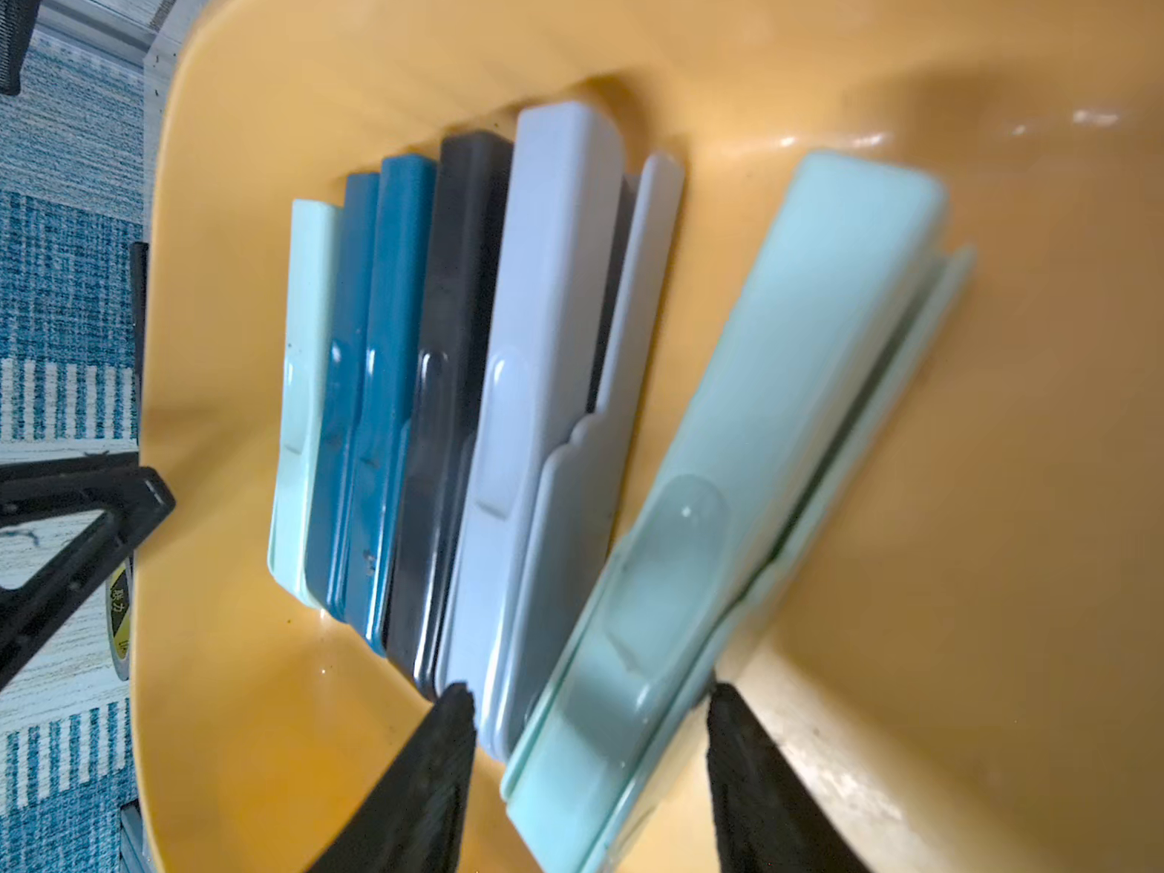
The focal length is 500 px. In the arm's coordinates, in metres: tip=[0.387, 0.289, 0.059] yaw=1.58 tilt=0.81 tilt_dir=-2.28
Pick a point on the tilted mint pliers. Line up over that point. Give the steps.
Tilted mint pliers: pixel (773, 421)
Going straight down, the gripper lands at: (609, 704)
Offset right in the picture ≈ 0.033 m
Offset up in the picture ≈ 0.052 m
Picture right, in the arm's axes = (cos(yaw), sin(yaw)) = (cos(1.58), sin(1.58)) = (-0.009, 1.000)
Picture up, in the arm's axes = (-sin(yaw), cos(yaw)) = (-1.000, -0.009)
Move = offset right × picture right + offset up × picture up = 0.033 × (-0.009, 1.000) + 0.052 × (-1.000, -0.009) = (-0.052, 0.033) m
Goal = tip + move = (0.387, 0.289) + (-0.052, 0.033) = (0.335, 0.322) m
Length of the move = √((-0.052)² + 0.033²) = 0.062 m
Lined up to begin with (within 0.02 m)? 0.062 ≥ 0.02, so no
